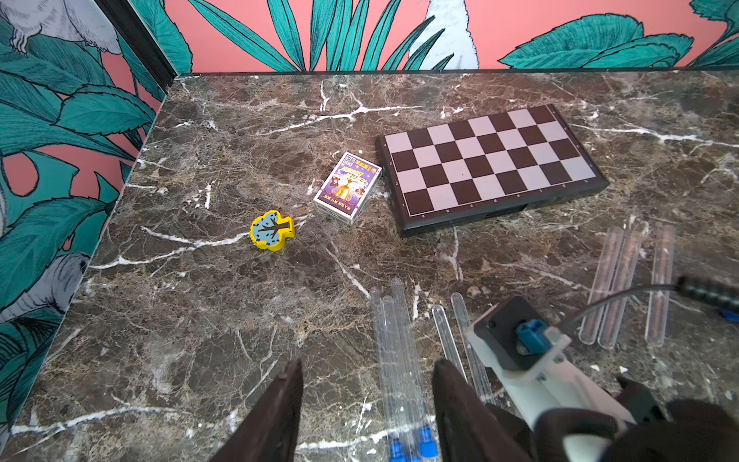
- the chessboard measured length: 27.7 cm
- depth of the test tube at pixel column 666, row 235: 33.6 cm
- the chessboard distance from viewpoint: 35.4 cm
